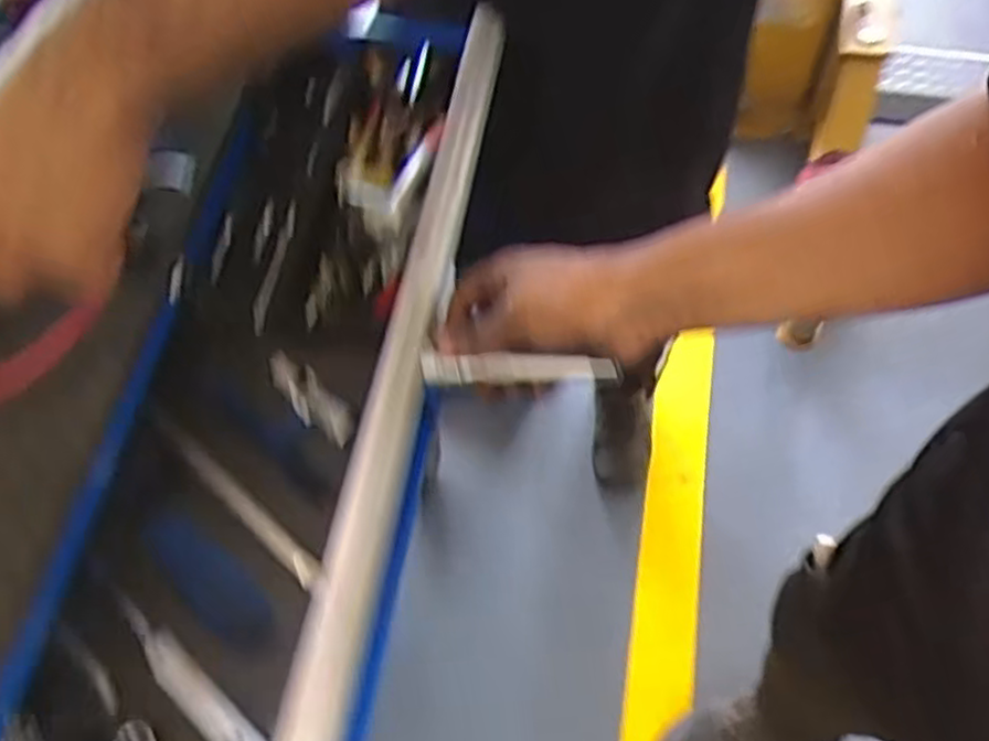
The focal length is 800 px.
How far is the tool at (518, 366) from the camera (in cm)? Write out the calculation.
Opposite edges: (421, 368), (618, 375)
Physical size parallel to the image plane ≈ 12.1 cm
Size in the image = sqrt((618 - 421)^2 + (375 - 368)^2) = 197 px
Depth = focal length * physical size / size in the image = 800 * 12.1 / 197 = 49.1 cm
